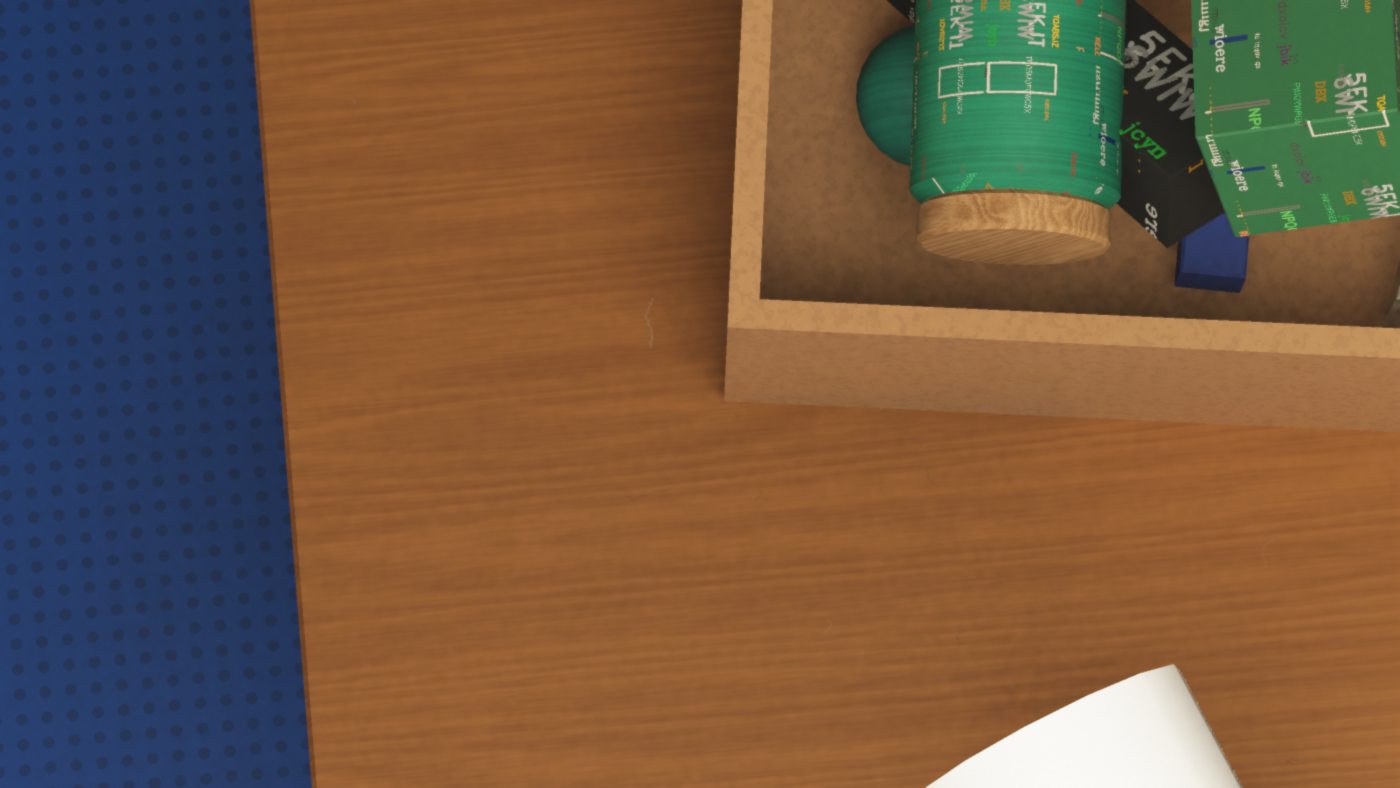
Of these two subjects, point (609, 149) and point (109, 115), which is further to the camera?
point (109, 115)

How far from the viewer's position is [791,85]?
211.1 cm

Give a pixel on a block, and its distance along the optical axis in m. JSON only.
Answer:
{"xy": [1212, 258], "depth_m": 2.069}

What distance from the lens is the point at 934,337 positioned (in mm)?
1968

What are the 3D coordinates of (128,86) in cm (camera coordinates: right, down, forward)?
(-29.9, -16.1, 278.8)

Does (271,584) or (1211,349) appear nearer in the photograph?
(1211,349)

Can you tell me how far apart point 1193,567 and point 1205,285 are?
111 mm

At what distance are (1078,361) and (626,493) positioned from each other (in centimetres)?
19.5

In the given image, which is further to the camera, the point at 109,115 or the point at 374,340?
the point at 109,115

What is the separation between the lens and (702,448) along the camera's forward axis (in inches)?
81.90

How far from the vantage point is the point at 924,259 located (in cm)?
209.5

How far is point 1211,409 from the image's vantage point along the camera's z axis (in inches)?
81.13

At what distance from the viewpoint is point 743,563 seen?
6.791ft

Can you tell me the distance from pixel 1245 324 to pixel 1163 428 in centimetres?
12.2

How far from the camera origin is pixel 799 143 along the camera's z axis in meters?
2.10

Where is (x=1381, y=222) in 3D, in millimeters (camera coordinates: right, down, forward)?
(268, -67, 2100)

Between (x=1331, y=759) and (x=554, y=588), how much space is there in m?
0.31

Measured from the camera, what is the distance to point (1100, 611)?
6.780ft
